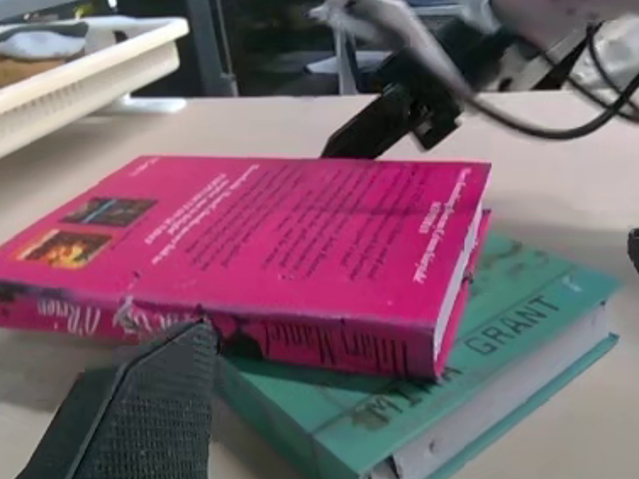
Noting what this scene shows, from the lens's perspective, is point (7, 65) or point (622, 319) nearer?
point (622, 319)

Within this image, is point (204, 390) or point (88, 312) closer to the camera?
point (204, 390)

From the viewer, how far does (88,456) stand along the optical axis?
68 millimetres

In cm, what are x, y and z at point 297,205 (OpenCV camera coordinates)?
(-1.1, -1.7, 34.2)

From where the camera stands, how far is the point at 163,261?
0.305 meters

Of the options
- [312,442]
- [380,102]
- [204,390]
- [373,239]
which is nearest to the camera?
[204,390]

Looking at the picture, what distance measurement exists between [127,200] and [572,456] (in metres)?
0.258

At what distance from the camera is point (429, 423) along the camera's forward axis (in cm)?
22.7

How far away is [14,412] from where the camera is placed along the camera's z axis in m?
0.302

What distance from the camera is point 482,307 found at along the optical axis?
288 millimetres

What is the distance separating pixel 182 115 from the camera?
2.355ft

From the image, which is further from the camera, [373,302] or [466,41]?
[466,41]

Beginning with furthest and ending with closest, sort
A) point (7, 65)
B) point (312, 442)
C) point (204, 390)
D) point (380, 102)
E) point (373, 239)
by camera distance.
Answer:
point (7, 65), point (380, 102), point (373, 239), point (312, 442), point (204, 390)

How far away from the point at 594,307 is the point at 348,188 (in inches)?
5.34

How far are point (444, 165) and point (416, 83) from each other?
52 mm

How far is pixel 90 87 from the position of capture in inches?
22.28

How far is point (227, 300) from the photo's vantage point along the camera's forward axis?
0.270m

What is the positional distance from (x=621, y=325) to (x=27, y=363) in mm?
298

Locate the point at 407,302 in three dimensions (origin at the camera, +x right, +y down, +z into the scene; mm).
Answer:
(34, 24, 253)

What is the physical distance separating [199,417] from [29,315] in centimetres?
23.9

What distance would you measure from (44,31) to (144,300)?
1.487 ft

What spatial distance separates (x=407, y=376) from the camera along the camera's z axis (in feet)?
0.818

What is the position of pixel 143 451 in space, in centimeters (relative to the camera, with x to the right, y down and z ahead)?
(-2.0, 2.5, 7.7)
